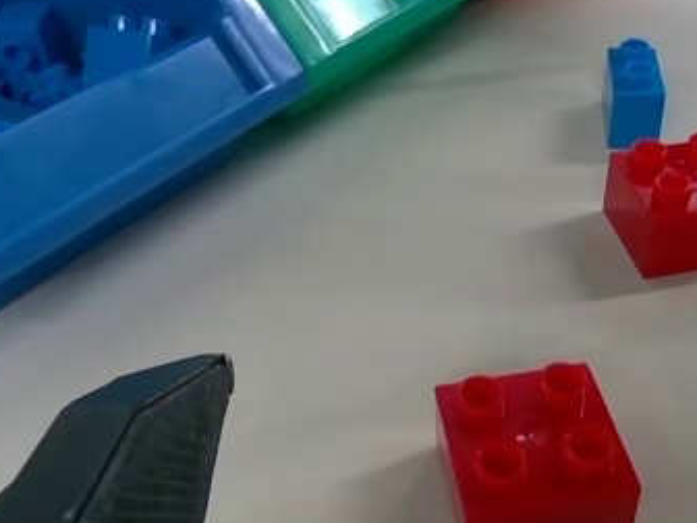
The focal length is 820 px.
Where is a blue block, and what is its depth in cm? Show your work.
Pixel: (633, 84)
Endpoints: (604, 94), (664, 94)
Apparent size = 664 - 604 = 60 px
True size ≈ 1.8 cm
Depth = focal length × true size / apparent size = 820 × 1.8 / 60 = 24.6 cm
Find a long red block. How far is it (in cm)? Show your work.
Pixel: (546, 484)
Endpoints: (452, 479), (624, 448)
Apparent size = √((624 - 452)² + (479 - 448)²) = 175 px
True size ≈ 3.1 cm
Depth = focal length × true size / apparent size = 820 × 3.1 / 175 = 14.5 cm
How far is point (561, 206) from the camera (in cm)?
23.4
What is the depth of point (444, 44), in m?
0.31
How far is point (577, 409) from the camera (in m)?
0.15
